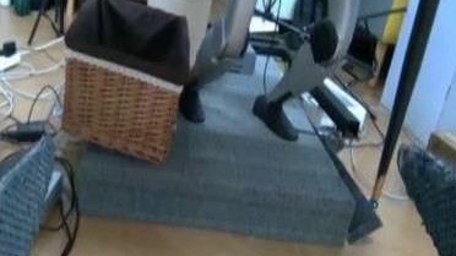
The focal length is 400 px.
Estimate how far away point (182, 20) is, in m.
1.348
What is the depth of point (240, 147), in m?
1.245
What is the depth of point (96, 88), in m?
1.019
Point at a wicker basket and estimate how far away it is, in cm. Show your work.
Location: (119, 108)
Endpoints: (66, 91), (173, 125)
Apparent span = sqrt((173 - 66)^2 + (125 - 91)^2) = 112 px
Physical span ≈ 28.2 cm
Distance = focal length * physical span / apparent span = 400 * 28.2 / 112 = 100.7 cm
